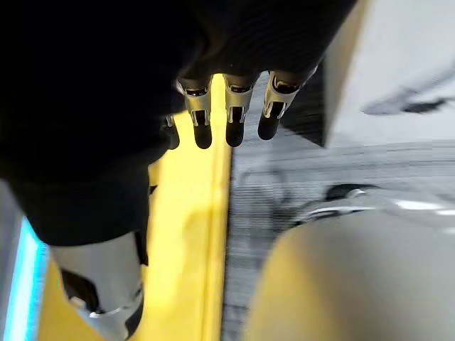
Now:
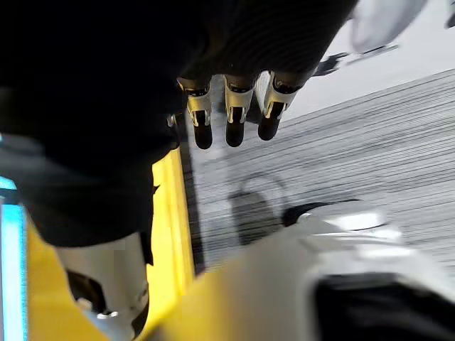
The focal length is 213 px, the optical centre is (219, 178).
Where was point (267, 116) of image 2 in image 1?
on the gripper
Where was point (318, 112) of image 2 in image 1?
[396, 143]
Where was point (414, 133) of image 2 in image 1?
out of view
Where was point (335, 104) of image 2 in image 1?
[419, 139]
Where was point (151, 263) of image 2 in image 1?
on the gripper
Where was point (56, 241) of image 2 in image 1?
on the gripper
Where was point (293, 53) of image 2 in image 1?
on the gripper
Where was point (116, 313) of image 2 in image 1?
on the gripper
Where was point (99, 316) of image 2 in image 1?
on the gripper
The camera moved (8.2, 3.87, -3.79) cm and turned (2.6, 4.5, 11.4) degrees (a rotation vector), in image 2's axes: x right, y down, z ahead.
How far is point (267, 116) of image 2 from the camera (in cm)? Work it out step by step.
In image 1: it moves with the camera, so can't triangulate
Estimated depth ~ 13.4 cm
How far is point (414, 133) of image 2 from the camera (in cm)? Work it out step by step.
In image 1: out of view, so can't triangulate
Estimated depth ~ 45.7 cm
